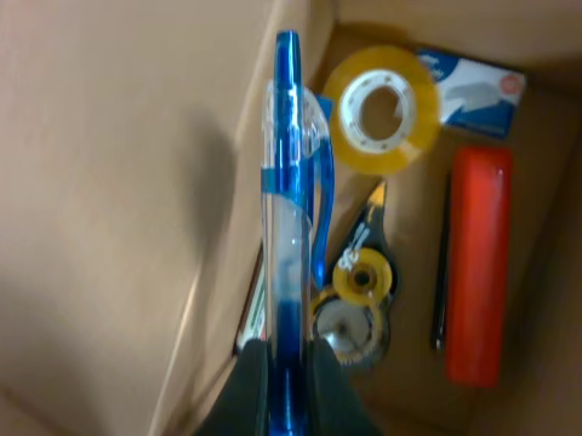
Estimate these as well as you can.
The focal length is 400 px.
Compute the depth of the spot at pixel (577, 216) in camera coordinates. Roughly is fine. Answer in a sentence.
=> The camera sees the spot at pixel (577, 216) at a depth of 17cm.
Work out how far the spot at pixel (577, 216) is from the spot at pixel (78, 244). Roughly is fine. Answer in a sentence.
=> From the spot at pixel (577, 216) to the spot at pixel (78, 244) it is 20cm.
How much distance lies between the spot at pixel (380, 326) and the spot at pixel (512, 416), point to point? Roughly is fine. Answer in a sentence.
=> Between the spot at pixel (380, 326) and the spot at pixel (512, 416), the distance is 7cm.
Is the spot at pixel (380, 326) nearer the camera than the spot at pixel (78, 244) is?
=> no
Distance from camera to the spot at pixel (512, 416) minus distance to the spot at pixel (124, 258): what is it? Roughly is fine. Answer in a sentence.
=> The range offset of the spot at pixel (512, 416) beyond the spot at pixel (124, 258) is 4cm.
